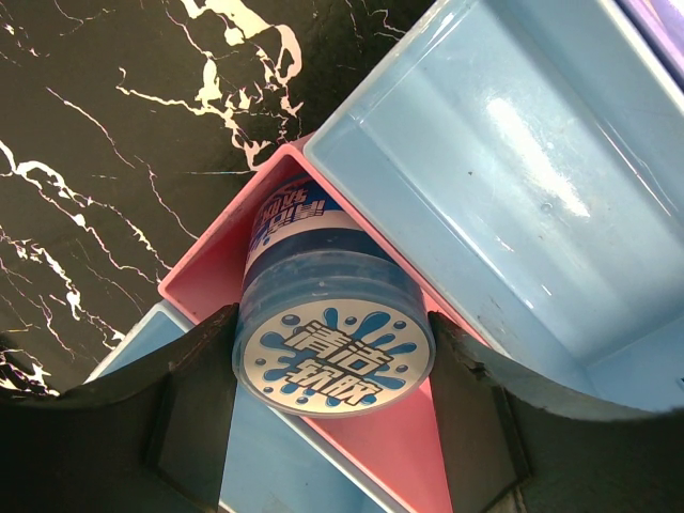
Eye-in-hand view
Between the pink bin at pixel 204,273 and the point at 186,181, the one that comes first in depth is the pink bin at pixel 204,273.
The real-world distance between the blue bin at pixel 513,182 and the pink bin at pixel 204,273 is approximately thirteen centimetres.
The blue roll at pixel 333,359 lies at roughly twelve centimetres from the camera.
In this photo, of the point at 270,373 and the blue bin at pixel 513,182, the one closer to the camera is the point at 270,373.
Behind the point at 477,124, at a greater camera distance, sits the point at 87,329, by ten centimetres.
